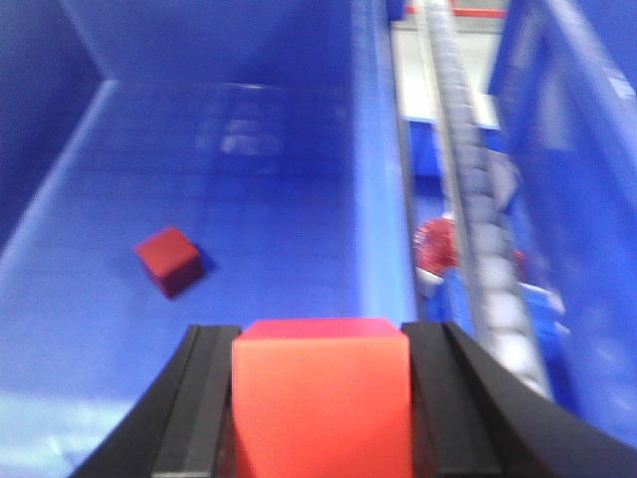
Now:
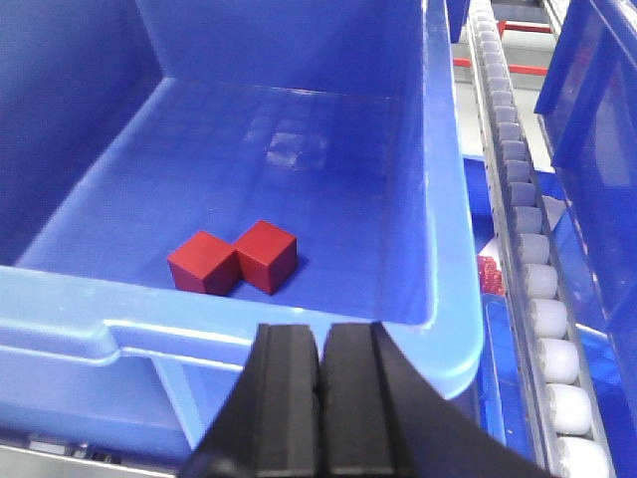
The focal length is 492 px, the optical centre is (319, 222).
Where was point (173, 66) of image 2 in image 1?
[112, 67]
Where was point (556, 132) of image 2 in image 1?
[505, 115]
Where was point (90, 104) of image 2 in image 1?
[28, 123]
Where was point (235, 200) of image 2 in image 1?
[192, 216]
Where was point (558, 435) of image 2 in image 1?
hidden
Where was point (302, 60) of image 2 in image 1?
[247, 54]
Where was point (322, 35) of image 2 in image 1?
[266, 29]
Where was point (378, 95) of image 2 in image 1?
[329, 84]
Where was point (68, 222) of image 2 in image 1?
[21, 256]
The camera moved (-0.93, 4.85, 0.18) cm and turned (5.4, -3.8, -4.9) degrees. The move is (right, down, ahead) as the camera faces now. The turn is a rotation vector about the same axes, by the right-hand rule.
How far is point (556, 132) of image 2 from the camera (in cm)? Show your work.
Same point in image 1: (505, 115)
Lens distortion: small
With the camera's turn undone = (505, 115) rotated by (-5.4, 3.8, 4.9) degrees = (547, 178)
Parallax in y = 178 - 132 = 46 px
Pixels from centre = 178 - 222 = -44 px
Depth = (focal length * move down - pixels from centre * move ahead) / parallax = (492 * 4.85 - (-44) * 0.18) / 46 = (2386.2 - (-7.92)) / 46 = 2394.12 / 46 = 52.0 cm
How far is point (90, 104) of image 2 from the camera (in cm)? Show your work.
Same point in image 1: (28, 123)
Lens distortion: small
With the camera's turn undone = (28, 123) rotated by (-5.4, 3.8, 4.9) degrees = (82, 151)
Parallax in y = 151 - 104 = 47 px
Pixels from centre = 151 - 222 = -71 px
Depth = (focal length * move down - pixels from centre * move ahead) / parallax = (492 * 4.85 - (-71) * 0.18) / 47 = (2386.2 - (-12.78)) / 47 = 2398.98 / 47 = 51.0 cm
